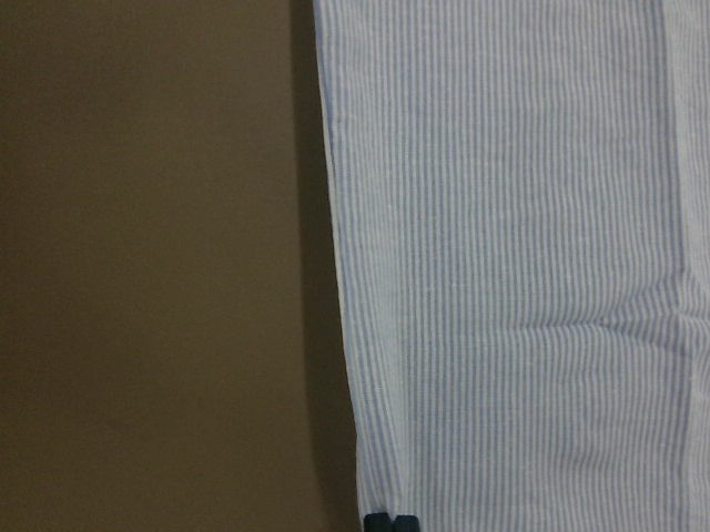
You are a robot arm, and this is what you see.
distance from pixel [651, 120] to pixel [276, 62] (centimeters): 13
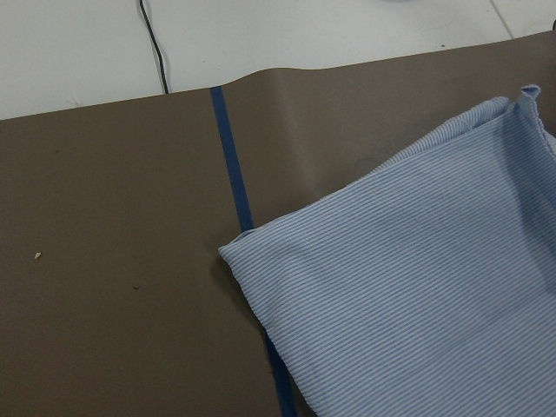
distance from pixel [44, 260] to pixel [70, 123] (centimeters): 11
